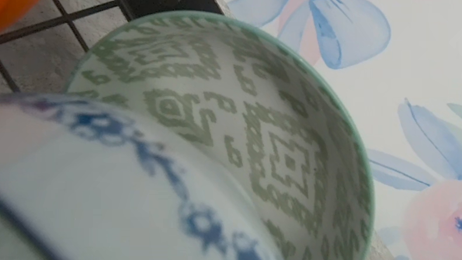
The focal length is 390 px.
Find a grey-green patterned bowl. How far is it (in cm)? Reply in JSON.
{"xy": [307, 184], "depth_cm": 16.2}
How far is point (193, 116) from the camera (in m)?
0.178
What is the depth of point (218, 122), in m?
0.179
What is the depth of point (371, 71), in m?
0.328
